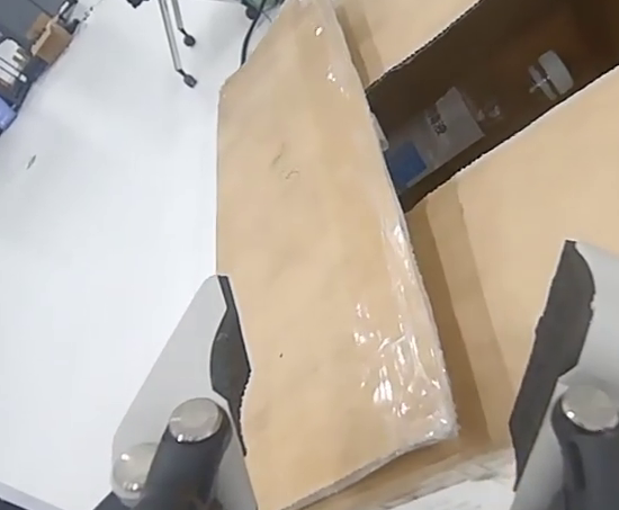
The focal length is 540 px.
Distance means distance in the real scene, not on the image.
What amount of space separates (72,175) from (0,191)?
106.8cm

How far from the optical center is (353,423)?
0.160 metres

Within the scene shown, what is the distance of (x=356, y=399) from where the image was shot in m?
0.163

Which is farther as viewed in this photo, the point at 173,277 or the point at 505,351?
the point at 173,277

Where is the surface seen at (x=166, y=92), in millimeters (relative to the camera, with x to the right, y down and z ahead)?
(-725, -793, 2873)

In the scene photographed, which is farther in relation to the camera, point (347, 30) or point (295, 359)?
point (347, 30)

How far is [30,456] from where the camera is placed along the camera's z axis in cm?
213.5

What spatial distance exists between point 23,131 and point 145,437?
4.800m

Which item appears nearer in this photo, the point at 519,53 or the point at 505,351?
the point at 505,351

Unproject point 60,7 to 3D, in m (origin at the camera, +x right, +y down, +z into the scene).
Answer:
(-2.071, -2.031, 4.867)

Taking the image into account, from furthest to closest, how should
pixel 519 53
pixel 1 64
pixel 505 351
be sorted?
pixel 1 64, pixel 519 53, pixel 505 351

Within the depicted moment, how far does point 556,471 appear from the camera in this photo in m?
0.071

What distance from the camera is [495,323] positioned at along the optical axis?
6.41 inches

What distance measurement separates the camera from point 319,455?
0.166 metres

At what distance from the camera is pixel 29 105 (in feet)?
15.013

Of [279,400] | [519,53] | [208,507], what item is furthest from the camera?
[519,53]

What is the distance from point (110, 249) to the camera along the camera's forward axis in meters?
2.474

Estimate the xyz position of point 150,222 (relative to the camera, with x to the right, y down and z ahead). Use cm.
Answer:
(-66.3, -11.9, 235.1)

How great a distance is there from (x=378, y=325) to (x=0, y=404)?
9.045 feet

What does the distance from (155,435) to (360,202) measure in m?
0.130

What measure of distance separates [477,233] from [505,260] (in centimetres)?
2.1

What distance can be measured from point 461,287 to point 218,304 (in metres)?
0.099

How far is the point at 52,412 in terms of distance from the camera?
2.171 meters
